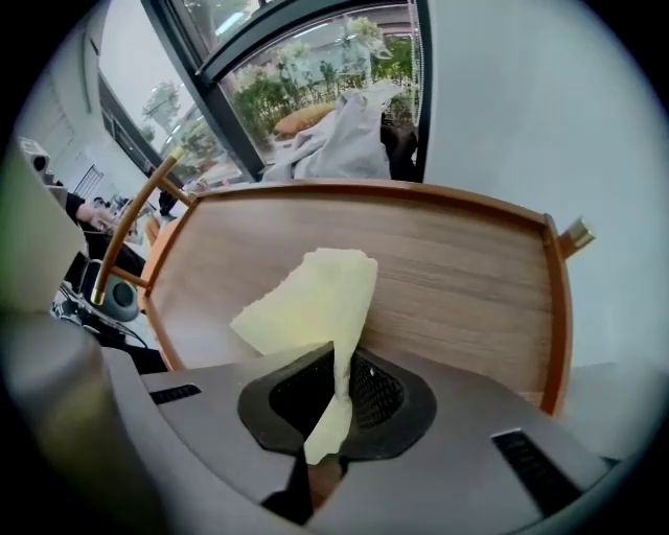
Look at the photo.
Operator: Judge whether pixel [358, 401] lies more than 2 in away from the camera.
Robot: yes
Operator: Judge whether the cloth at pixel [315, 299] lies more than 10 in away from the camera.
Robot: no
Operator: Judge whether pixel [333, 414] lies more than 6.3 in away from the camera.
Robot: no
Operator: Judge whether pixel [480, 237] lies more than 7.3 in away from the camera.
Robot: no
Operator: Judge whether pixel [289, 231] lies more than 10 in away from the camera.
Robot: no
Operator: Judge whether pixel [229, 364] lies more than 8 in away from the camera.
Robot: no
